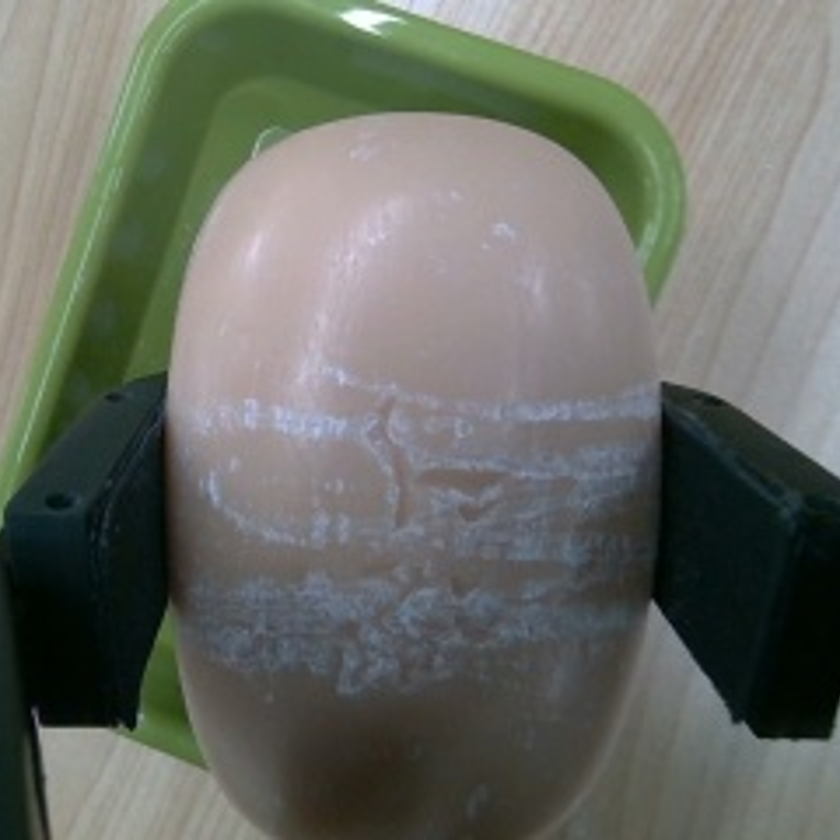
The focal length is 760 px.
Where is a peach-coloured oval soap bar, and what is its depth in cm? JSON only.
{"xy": [414, 400], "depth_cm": 7.3}
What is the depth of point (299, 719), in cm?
7.8
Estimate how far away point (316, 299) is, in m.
0.073
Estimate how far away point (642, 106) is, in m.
0.118
